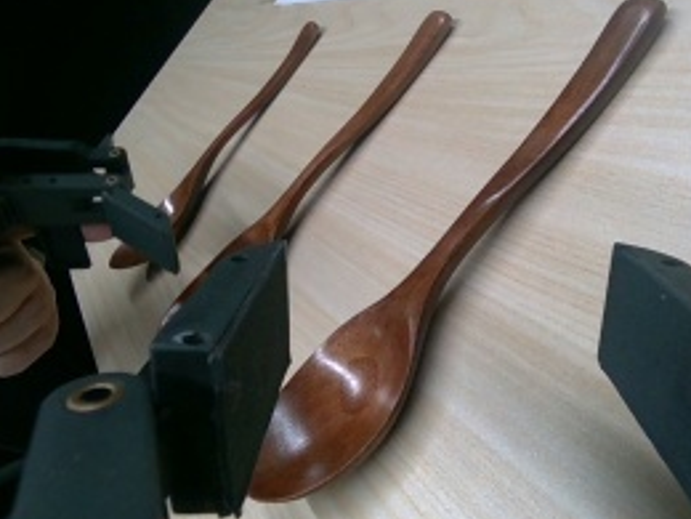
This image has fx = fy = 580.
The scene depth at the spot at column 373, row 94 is 253 mm.
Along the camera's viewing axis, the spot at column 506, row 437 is 135 mm out.
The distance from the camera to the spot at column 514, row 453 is 132 mm.
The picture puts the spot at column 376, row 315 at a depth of 169 mm.
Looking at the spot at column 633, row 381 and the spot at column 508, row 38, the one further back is the spot at column 508, row 38.
